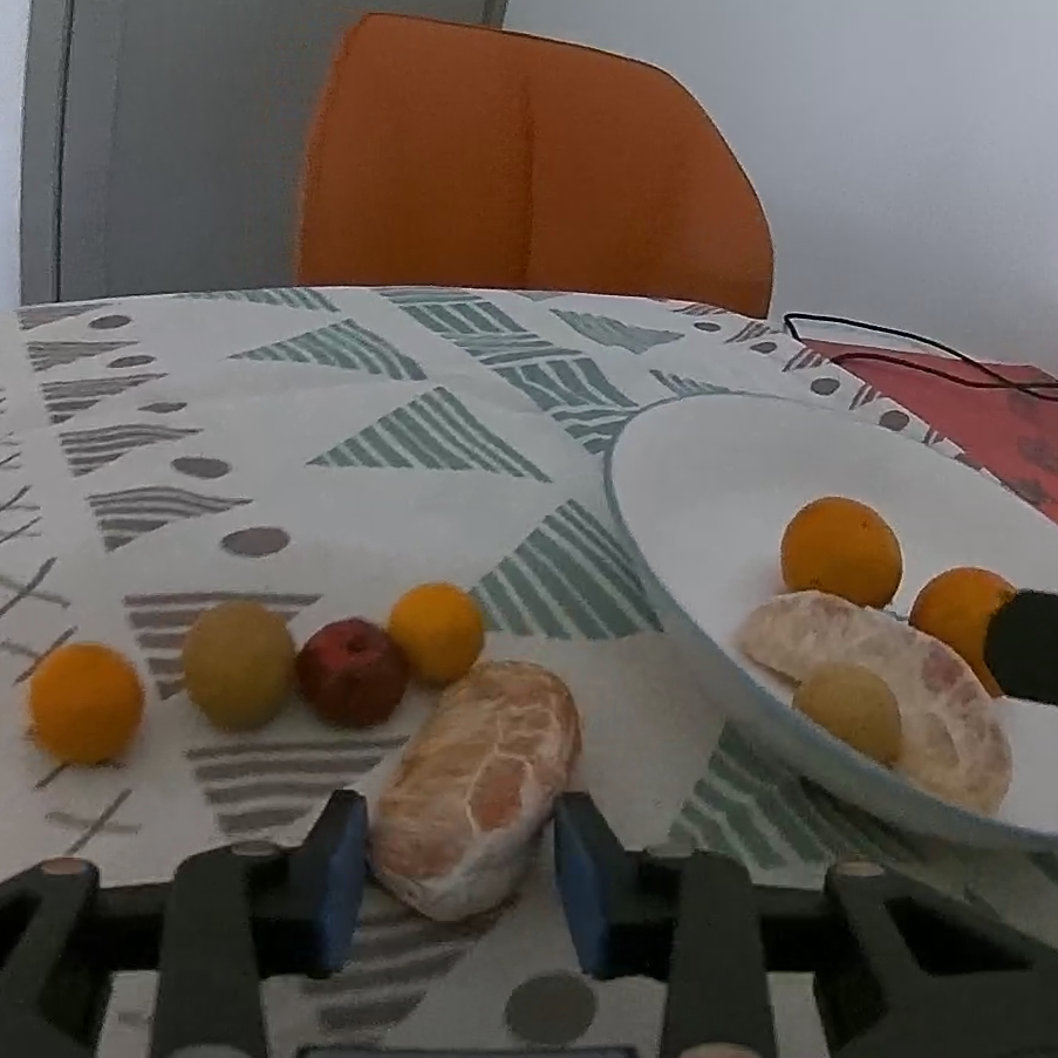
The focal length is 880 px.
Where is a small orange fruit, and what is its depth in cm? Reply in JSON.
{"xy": [438, 630], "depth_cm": 19.7}
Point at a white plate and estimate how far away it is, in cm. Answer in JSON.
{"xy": [705, 482], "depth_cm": 26.7}
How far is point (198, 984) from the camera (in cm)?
7.1
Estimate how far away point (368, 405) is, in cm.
31.0
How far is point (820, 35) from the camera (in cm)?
86.9
